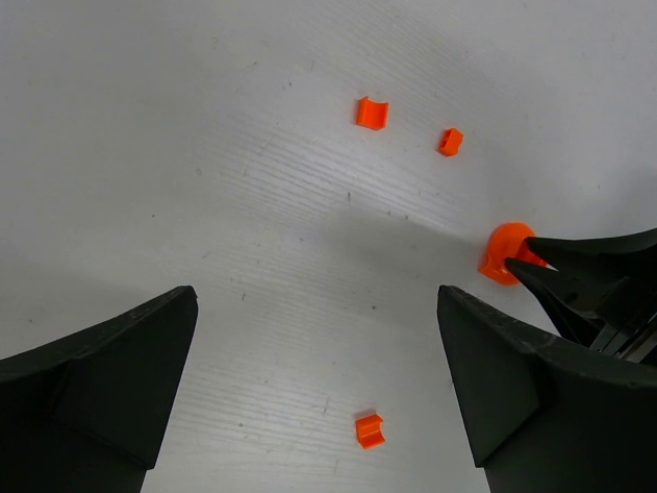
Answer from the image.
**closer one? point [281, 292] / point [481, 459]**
point [481, 459]

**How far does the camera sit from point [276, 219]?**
approximately 23.8cm

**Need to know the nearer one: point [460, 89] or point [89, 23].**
point [89, 23]

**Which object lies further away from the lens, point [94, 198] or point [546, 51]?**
point [546, 51]

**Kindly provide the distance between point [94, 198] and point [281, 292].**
approximately 11.0cm

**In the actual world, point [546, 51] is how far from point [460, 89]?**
approximately 8.7cm

